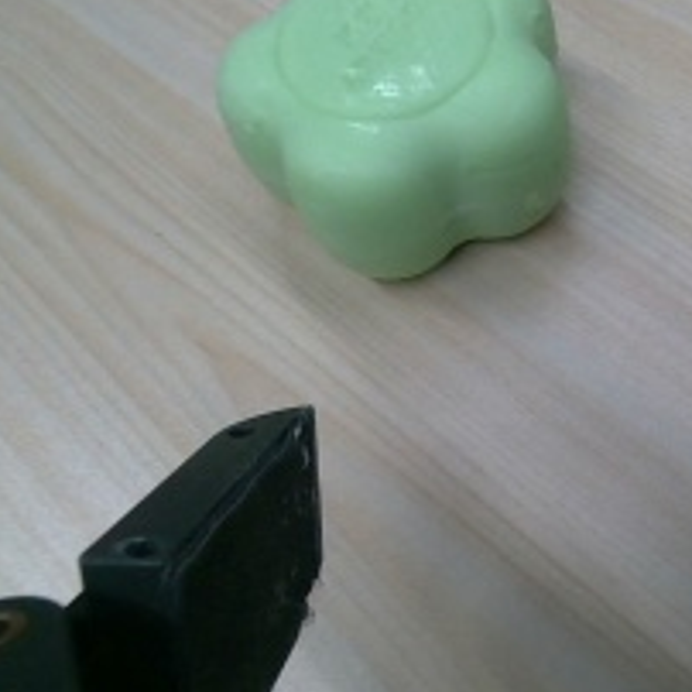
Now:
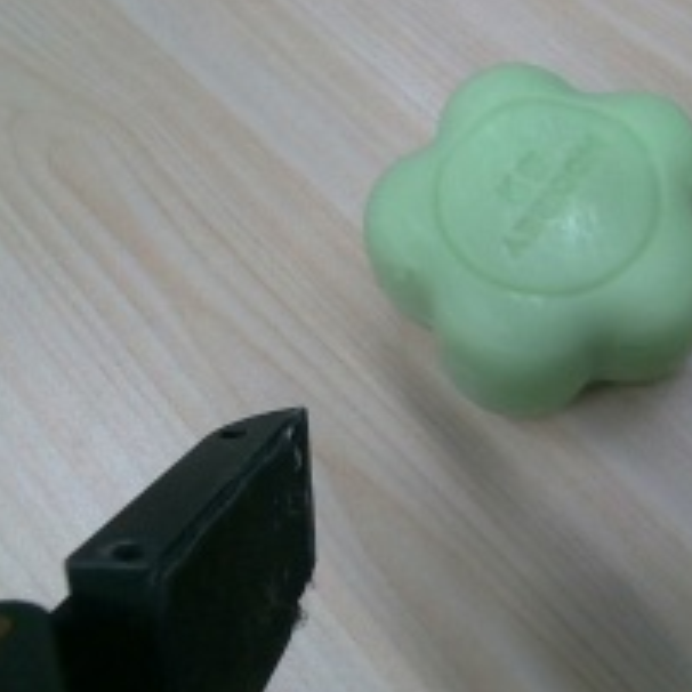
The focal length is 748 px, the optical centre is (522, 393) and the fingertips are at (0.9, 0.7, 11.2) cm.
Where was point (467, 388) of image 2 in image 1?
[334, 248]
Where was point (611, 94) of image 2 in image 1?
out of view
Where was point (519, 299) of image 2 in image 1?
[357, 127]
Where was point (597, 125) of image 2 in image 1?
out of view
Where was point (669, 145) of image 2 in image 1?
out of view
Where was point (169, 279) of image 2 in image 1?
[55, 201]
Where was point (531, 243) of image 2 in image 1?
[368, 77]
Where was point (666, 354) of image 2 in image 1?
[516, 177]
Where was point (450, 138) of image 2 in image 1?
[292, 2]
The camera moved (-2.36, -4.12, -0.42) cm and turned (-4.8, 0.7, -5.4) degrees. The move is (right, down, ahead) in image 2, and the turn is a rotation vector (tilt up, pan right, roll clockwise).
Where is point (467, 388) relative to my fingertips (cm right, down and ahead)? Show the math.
Match in image 1: (334, 248)
Lens distortion: small
Corrected for the turn = (334, 248) rotated by (4.8, -0.7, 5.4) degrees = (338, 163)
Parallax in y = 163 - 388 = -225 px
Pixels from centre = 163 - 393 = -230 px
Depth = (focal length × move down - pixels from centre × move ahead) / parallax = (748 × (-4.12) - (-230) × (-0.42)) / (-225) = (-3081.76 - 96.6) / (-225) = -3178.36 / (-225) = 14.1 cm
Right of the camera = (x - centre x) × depth / focal length = (467 - 522) × 14.1 / 748 = -1.0 cm
Down from the camera = (y - centre y) × depth / focal length = (388 - 393) × 14.1 / 748 = -0.1 cm
From the fingertips = (right, down, depth) - fingertips = (-1.0, -0.1, 14.1) - (0.9, 0.7, 11.2) = (-1.9, -0.8, 2.9) cm
Would closing now pinch that exact spot? no
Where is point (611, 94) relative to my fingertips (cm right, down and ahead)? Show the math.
Match in image 1: out of view, so can't triangulate
Depth by eye ≈ 13.8 cm
Right of the camera = (x - centre x) × depth / focal length = (611 - 522) × 13.8 / 748 = 1.6 cm
Down from the camera = (y - centre y) × depth / focal length = (94 - 393) × 13.8 / 748 = -5.5 cm
From the fingertips = (right, down, depth) - fingertips = (1.6, -5.5, 13.8) - (0.9, 0.7, 11.2) = (0.7, -6.2, 2.6) cm
Would closing now pinch that exact spot? no
